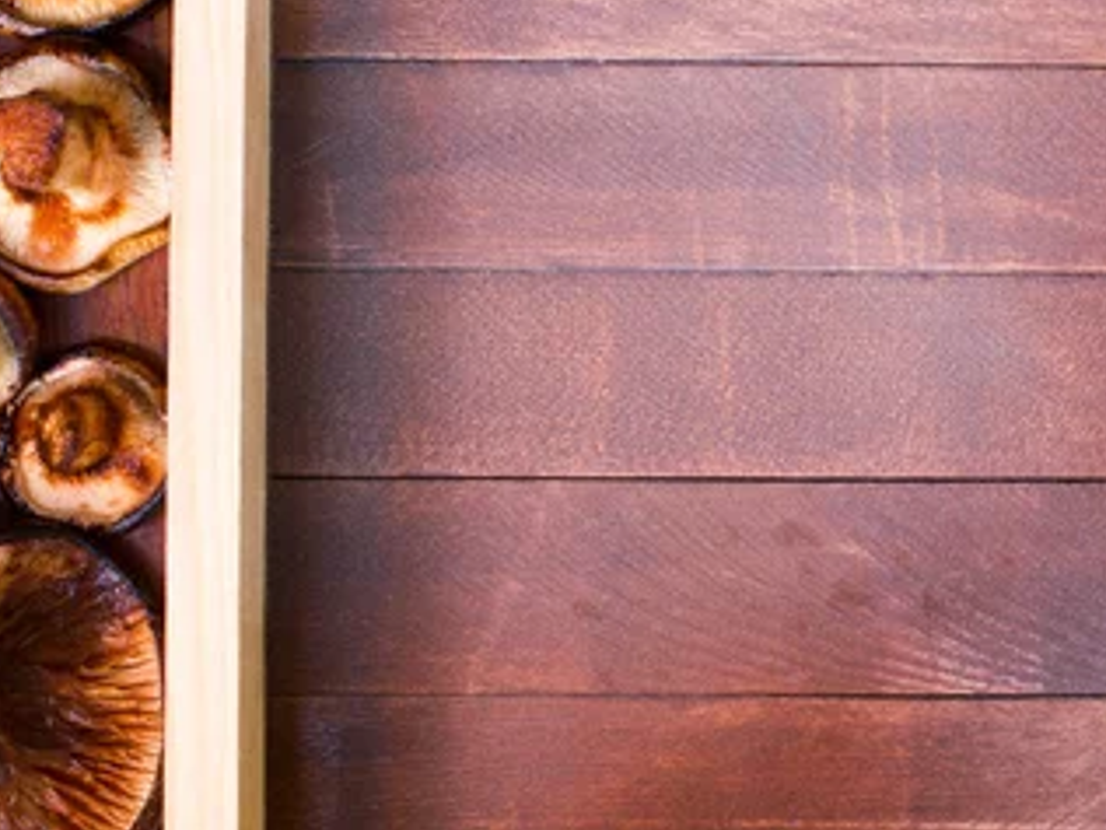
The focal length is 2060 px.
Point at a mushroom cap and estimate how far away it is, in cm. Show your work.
Pixel: (57, 166)
Edge pixels: (33, 47), (85, 288)
Size in pixels = sqrt((85 - 33)**2 + (288 - 47)**2) = 247 px
Real size ~ 4.2 cm
Depth = focal length * real size / size in pixels = 2060 * 4.2 / 247 = 35.0 cm
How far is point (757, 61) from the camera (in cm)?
38.7
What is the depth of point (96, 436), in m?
0.35
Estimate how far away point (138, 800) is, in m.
0.35
